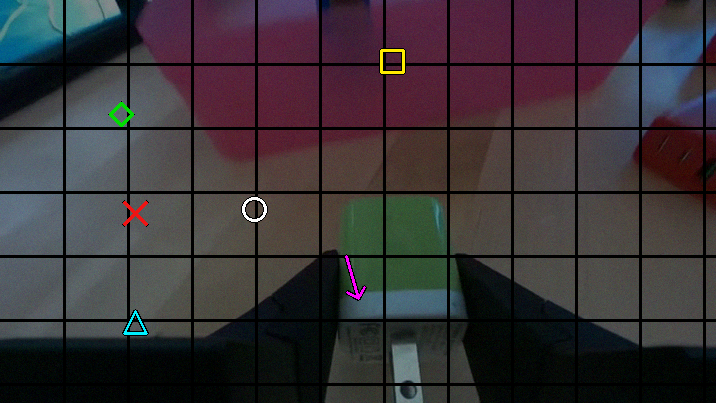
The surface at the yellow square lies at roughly 166 millimetres from the camera.
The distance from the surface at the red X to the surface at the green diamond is 97 millimetres.
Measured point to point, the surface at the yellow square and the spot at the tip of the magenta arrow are 119 millimetres apart.
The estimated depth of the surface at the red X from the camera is 166 millimetres.
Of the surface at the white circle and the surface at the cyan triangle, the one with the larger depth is the surface at the white circle.
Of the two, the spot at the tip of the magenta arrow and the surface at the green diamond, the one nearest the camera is the spot at the tip of the magenta arrow.
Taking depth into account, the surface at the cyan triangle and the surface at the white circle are 62 millimetres apart.
